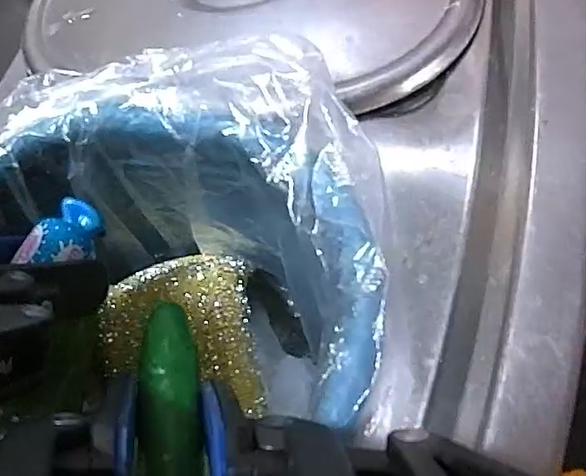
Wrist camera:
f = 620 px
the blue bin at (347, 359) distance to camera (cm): 15.1
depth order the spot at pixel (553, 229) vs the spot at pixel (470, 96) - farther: spot at pixel (470, 96)
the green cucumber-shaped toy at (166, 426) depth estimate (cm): 11.9
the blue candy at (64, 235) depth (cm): 19.4
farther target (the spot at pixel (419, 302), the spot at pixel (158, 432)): spot at pixel (419, 302)
